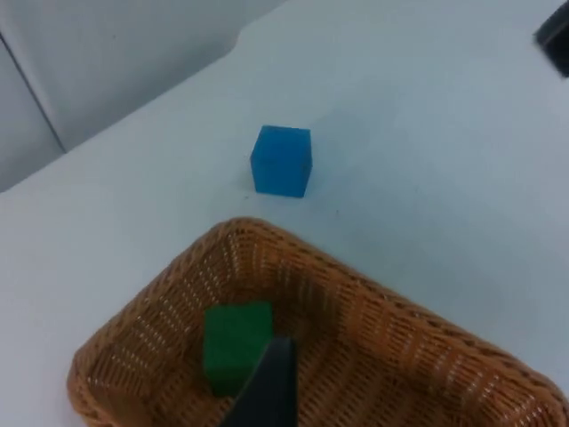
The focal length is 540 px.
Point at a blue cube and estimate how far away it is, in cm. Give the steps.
Position in the image: (281, 159)
Opposite edges: (277, 195), (284, 127)
Apparent size = √((284 - 277)² + (195 - 127)²) = 68 px
Actual size ≈ 6.7 cm
Depth = focal length × actual size / apparent size = 540 × 6.7 / 68 = 53.2 cm
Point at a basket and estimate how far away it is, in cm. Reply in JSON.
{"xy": [373, 286], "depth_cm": 40.0}
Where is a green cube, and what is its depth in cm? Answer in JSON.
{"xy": [233, 344], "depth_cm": 38.0}
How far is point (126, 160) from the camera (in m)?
0.610
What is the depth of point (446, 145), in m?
0.581
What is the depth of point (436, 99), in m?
0.633
